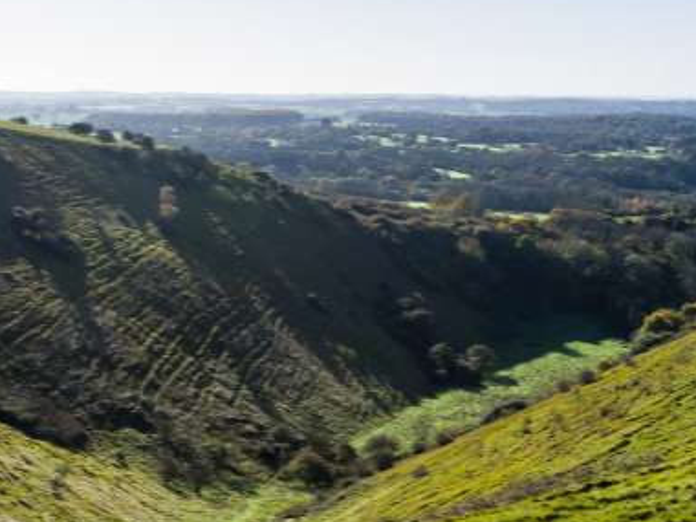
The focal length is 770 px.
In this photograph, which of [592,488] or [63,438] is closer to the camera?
[592,488]

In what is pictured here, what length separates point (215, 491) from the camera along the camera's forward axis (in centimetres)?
6637

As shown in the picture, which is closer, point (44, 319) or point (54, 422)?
point (54, 422)

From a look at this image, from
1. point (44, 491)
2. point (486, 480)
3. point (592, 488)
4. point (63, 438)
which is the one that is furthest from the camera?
point (63, 438)

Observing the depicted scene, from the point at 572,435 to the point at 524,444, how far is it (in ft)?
14.0

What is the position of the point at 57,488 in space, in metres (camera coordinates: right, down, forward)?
(-21.64, 16.84, 55.95)

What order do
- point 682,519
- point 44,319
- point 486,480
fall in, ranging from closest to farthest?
1. point 682,519
2. point 486,480
3. point 44,319

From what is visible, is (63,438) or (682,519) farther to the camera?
(63,438)

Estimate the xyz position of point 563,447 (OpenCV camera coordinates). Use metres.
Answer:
(11.81, 10.37, 44.21)

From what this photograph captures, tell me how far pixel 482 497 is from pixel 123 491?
1452 inches

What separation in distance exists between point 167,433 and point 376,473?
65.4 ft

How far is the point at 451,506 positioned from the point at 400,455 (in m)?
39.9

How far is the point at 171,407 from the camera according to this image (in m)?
75.5

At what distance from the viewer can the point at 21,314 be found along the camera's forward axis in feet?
252

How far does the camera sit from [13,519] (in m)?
48.8

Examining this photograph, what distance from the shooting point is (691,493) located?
22928 millimetres

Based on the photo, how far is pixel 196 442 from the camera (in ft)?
237

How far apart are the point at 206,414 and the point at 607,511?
192 ft

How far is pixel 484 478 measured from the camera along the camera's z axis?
44.2m

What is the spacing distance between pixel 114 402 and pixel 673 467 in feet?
185

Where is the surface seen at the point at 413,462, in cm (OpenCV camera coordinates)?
(521, 1682, 6546)

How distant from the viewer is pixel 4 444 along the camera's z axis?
193 ft

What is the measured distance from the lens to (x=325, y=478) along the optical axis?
6860 centimetres
